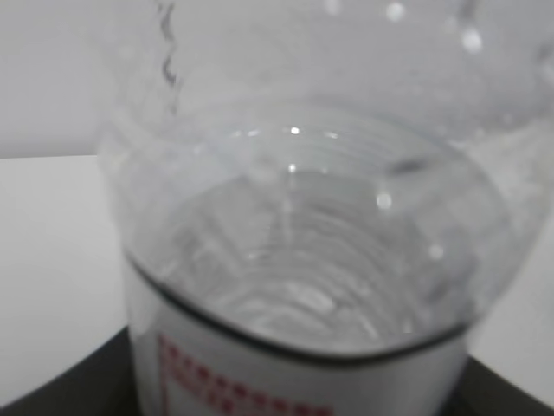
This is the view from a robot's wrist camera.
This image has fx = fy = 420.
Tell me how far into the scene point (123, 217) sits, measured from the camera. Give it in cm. 26 centimeters
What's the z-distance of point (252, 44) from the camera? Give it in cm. 35 centimeters
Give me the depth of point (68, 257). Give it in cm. 22 centimeters
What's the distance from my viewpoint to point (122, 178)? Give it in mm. 298 millimeters
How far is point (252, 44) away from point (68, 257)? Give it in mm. 216 millimeters
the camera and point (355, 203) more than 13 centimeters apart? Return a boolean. true
